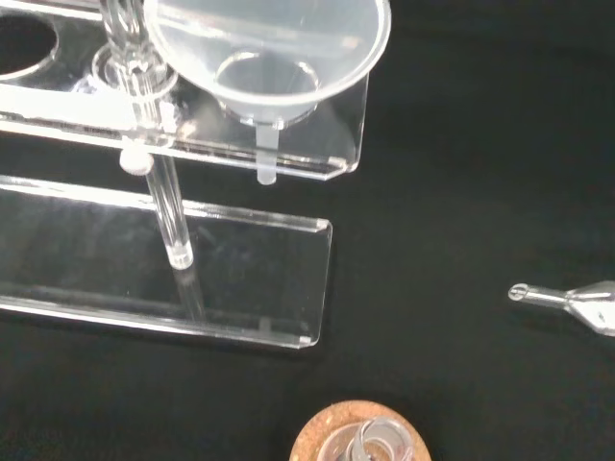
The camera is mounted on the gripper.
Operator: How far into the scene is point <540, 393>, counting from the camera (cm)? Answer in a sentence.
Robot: Measured from the camera, point <540, 393> is 36.9 centimeters away.
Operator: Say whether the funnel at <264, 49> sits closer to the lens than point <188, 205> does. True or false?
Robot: true
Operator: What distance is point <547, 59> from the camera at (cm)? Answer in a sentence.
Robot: Point <547, 59> sits 53.4 centimeters from the camera.
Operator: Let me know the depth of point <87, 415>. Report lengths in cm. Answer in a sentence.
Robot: The range from the camera to point <87, 415> is 34.3 centimeters.
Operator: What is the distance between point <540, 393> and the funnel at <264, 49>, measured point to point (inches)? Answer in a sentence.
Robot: Measured in 3D, the distance from point <540, 393> to the funnel at <264, 49> is 10.6 inches.
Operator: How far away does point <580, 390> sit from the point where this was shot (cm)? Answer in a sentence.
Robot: The range from the camera to point <580, 390> is 37.2 centimeters.
